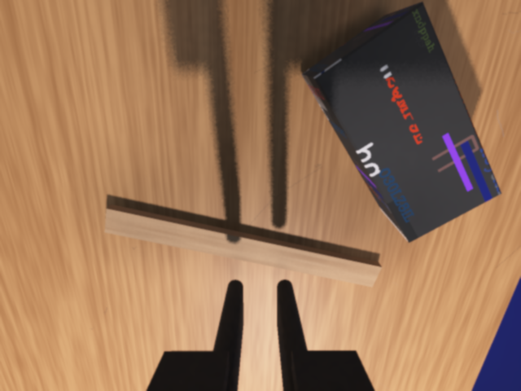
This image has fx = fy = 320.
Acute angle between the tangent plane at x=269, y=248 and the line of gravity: 90 deg
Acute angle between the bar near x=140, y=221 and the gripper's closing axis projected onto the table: 14 deg
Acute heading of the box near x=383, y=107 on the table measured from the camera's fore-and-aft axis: 32 deg
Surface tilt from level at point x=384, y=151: 0 deg
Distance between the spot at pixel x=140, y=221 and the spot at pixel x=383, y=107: 116 mm
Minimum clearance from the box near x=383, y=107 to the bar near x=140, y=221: 29 mm
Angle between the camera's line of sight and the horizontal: 67 deg
